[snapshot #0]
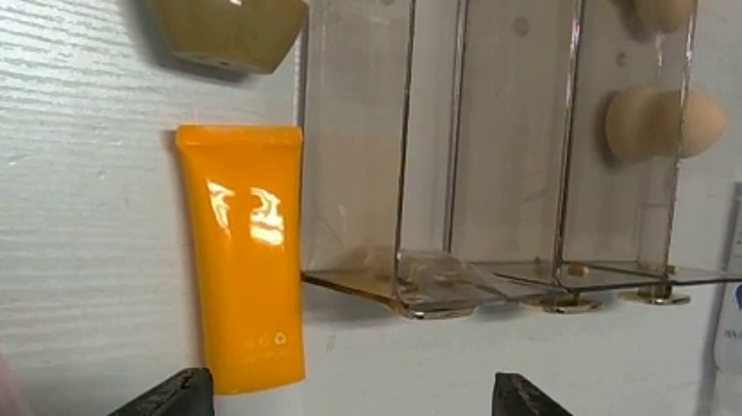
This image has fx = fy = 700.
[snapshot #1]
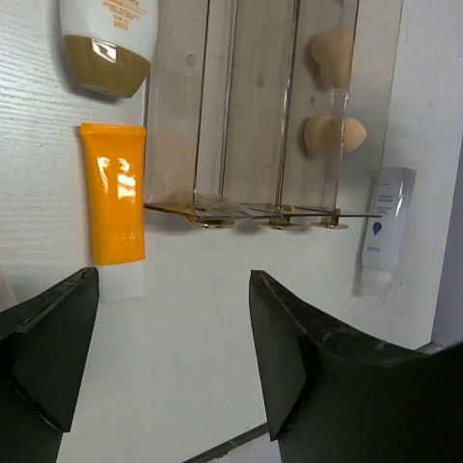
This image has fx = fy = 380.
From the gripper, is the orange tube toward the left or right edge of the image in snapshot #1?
Left.
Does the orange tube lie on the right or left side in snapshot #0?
Left.
